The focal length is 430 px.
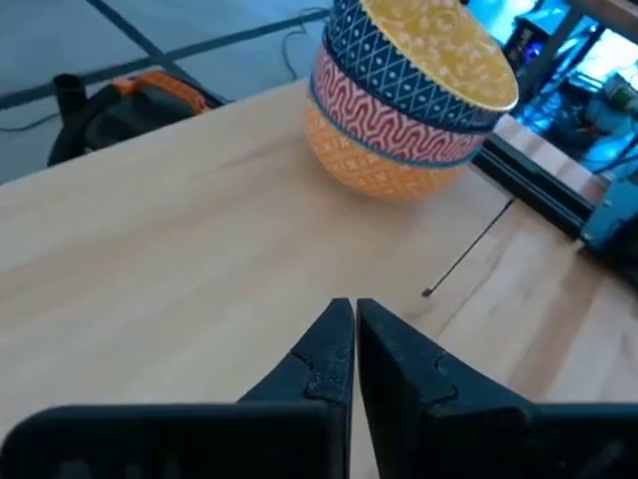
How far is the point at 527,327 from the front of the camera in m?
0.479

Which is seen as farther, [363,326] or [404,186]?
[404,186]

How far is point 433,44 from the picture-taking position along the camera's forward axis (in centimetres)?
28.3

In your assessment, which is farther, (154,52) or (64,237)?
(154,52)

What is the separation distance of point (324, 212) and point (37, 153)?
145.1 cm

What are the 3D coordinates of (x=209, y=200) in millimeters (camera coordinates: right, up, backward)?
(-68, 24, -266)

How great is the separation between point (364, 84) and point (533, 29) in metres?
2.767

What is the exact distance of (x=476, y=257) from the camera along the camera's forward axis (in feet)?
1.735

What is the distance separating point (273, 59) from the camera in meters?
2.118

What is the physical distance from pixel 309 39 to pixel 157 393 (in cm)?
245.7

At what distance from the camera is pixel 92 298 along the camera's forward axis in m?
0.207

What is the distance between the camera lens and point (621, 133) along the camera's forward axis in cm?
261.3

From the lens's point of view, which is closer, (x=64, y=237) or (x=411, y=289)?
(x=64, y=237)

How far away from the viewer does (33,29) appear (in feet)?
5.740

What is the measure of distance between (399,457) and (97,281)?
0.189m

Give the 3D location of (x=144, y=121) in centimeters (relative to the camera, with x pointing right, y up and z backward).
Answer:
(-35.3, 23.7, -86.4)

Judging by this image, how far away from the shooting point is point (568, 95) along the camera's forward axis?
2780 mm
